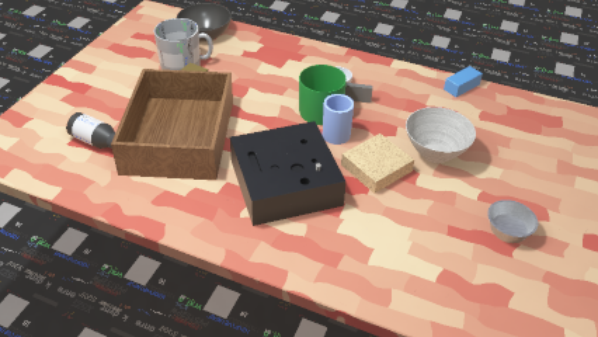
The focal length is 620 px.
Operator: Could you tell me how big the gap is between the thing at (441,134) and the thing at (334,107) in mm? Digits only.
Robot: 101
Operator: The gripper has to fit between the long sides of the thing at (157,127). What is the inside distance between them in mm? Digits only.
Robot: 168
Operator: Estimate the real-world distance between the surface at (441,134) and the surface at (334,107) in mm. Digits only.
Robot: 211
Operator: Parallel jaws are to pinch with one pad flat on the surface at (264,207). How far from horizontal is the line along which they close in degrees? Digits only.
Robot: 0
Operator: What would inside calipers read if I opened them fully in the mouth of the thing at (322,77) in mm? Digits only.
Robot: 90
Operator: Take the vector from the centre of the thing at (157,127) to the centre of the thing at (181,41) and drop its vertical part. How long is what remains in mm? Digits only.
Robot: 239
